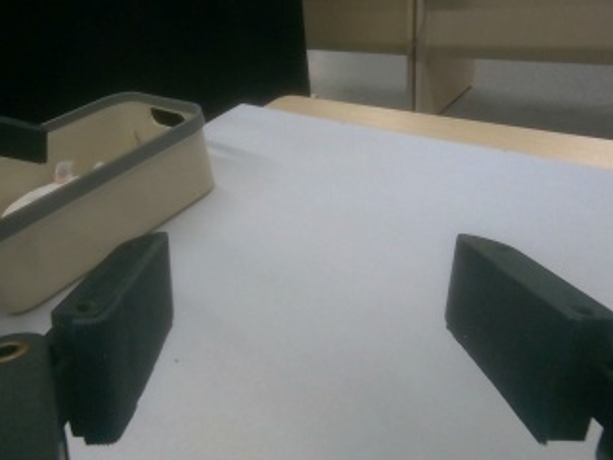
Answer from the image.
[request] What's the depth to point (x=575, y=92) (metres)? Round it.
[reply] 2.03 m
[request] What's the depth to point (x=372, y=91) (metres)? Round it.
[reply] 2.39 m
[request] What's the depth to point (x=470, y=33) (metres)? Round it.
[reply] 1.55 m
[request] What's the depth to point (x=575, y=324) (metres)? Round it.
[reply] 0.07 m
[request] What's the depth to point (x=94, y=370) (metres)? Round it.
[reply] 0.06 m
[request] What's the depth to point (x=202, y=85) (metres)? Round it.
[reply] 1.20 m
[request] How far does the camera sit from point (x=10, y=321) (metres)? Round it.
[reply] 0.34 m
